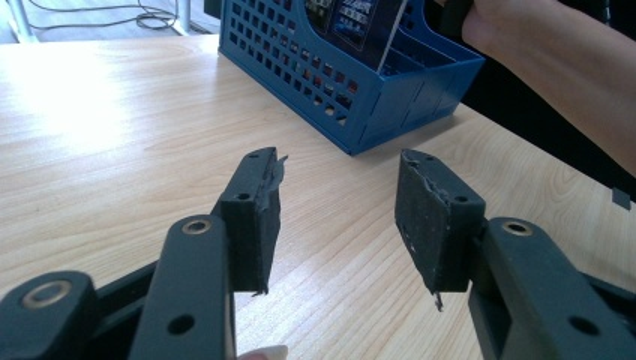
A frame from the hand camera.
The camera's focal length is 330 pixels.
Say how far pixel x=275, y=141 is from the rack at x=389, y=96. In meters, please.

0.120 meters

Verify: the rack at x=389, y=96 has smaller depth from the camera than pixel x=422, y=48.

yes

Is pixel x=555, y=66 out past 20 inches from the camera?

no

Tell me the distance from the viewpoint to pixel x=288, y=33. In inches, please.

13.8 inches

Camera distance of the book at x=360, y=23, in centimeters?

32.0 centimeters

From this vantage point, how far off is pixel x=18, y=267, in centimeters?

17.7 centimeters

